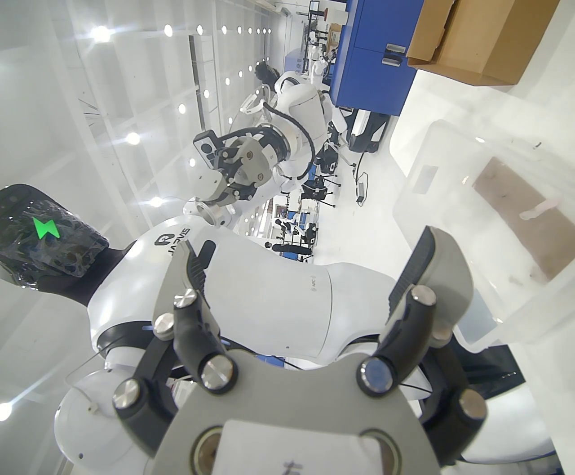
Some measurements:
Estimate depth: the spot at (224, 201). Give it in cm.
Close to 30.7 cm.
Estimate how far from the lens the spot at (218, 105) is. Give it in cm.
Its depth is about 523.7 cm.
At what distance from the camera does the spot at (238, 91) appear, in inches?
That's 228.4 in.
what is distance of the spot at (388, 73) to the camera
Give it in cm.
114.0 cm from the camera.
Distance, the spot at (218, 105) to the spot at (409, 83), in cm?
Somewhere around 533.0 cm.
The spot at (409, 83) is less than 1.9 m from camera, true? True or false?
True.
